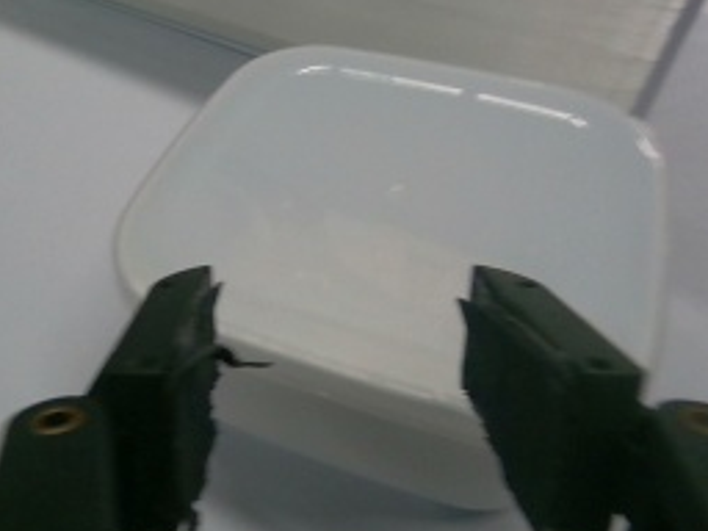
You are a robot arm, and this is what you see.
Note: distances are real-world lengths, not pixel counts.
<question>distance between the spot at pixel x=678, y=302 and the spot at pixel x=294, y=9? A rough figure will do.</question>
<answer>22 centimeters.</answer>
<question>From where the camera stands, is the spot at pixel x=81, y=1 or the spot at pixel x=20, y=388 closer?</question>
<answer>The spot at pixel x=20, y=388.</answer>
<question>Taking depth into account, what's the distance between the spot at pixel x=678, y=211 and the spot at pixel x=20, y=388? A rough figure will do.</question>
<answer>25 centimeters.</answer>
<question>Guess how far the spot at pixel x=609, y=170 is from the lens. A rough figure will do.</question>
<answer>20 centimeters.</answer>
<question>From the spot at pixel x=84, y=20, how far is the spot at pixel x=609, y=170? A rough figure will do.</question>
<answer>29 centimeters.</answer>
